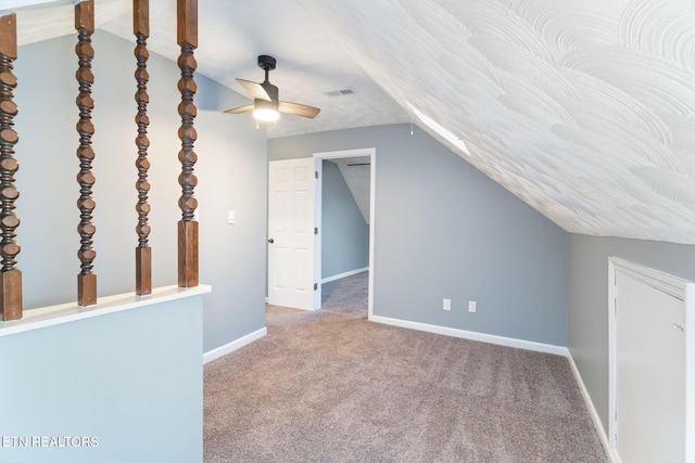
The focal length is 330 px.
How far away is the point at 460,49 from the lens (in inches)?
30.6

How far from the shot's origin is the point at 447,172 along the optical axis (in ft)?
12.0

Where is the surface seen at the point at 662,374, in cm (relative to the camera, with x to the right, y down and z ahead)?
(112, 51, 117)

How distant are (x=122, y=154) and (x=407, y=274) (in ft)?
9.71

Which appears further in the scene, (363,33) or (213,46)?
(213,46)

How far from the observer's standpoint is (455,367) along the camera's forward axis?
2.86 metres

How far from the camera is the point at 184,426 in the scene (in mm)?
1525

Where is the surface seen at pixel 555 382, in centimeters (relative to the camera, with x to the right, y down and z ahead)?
(163, 119, 260)

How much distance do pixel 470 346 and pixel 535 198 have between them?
67.7 inches

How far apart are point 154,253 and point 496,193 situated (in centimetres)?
319

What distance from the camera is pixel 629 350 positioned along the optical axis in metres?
1.52

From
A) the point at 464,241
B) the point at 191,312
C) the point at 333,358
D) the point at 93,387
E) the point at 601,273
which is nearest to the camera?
the point at 93,387

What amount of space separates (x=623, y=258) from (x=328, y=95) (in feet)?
8.70

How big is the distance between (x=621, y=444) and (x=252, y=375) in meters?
2.35

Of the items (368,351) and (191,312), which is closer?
(191,312)

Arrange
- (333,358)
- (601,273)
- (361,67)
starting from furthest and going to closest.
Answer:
(333,358) > (361,67) > (601,273)

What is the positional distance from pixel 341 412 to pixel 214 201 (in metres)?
2.02

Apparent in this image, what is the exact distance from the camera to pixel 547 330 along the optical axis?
127 inches

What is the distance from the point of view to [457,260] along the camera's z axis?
3621mm

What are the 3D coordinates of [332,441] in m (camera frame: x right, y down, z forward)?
(-0.08, 1.20, 1.89)

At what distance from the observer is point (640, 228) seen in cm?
118

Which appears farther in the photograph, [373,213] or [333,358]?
[373,213]

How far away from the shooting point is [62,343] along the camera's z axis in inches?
44.8
